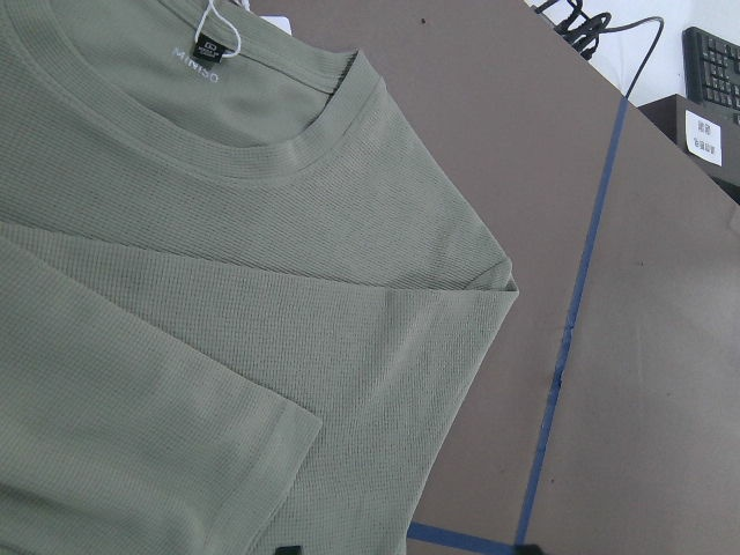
Point [174, 72] vs point [340, 47], which is nearer the lens?
point [174, 72]

